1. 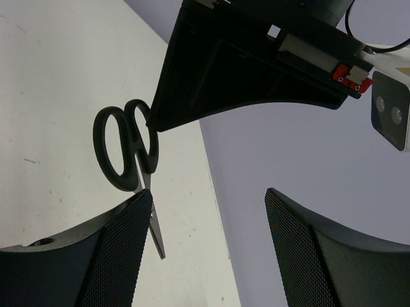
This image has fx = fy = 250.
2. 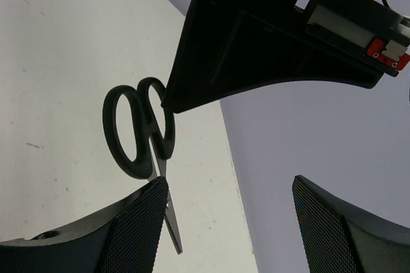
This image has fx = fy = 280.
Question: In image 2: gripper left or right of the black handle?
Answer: right

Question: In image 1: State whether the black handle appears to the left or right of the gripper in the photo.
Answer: left

